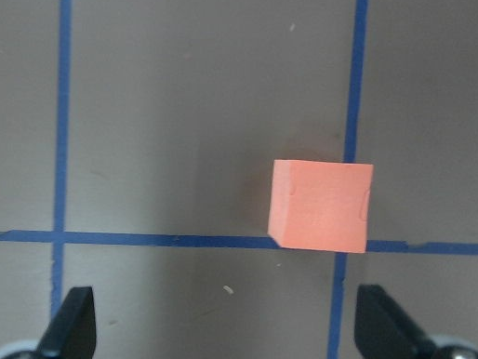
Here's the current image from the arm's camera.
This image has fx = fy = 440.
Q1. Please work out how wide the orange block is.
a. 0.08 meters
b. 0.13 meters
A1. a

